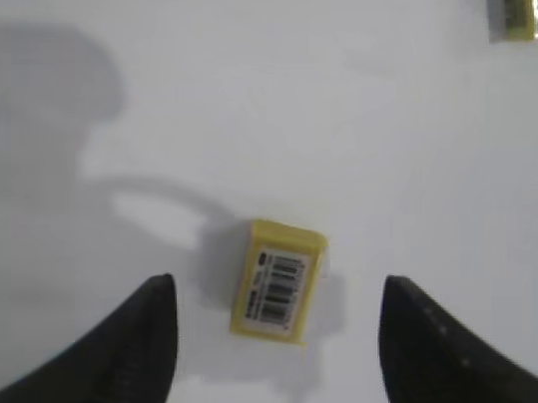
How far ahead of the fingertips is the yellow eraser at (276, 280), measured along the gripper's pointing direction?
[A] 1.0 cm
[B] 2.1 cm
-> [B] 2.1 cm
